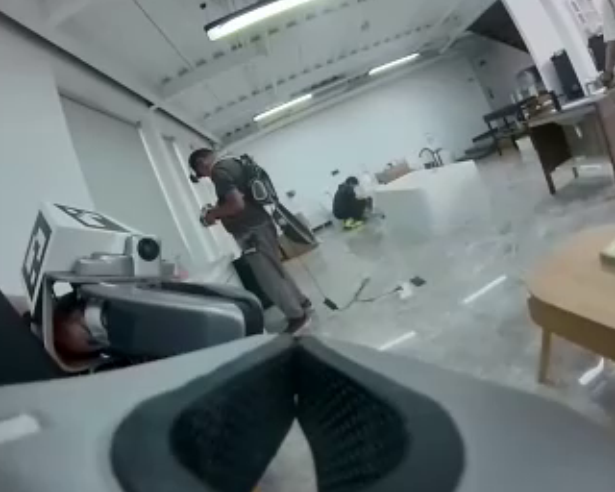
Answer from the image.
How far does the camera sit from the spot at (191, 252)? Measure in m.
Somewhere near 3.37 m.
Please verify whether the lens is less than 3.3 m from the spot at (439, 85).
no
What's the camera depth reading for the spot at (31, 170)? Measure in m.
Maybe 1.17 m.
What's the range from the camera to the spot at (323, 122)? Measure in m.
Its depth is about 4.63 m.
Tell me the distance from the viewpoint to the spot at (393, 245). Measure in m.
About 3.40 m from the camera.
